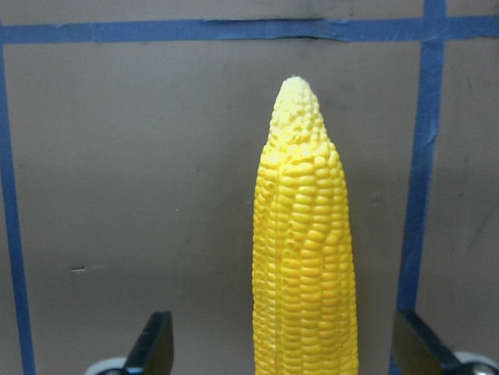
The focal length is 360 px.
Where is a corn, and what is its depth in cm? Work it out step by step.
Location: (304, 277)
Edge pixels: (253, 227), (348, 225)
Size in the image = √((348 - 253)² + (227 - 225)²) = 95 px
Physical size ≈ 4.3 cm
Distance from the camera = focal length × physical size / size in the image = 360 × 4.3 / 95 = 16.3 cm
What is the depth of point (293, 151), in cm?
15.2
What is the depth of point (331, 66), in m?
0.178
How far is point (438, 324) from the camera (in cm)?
19.2
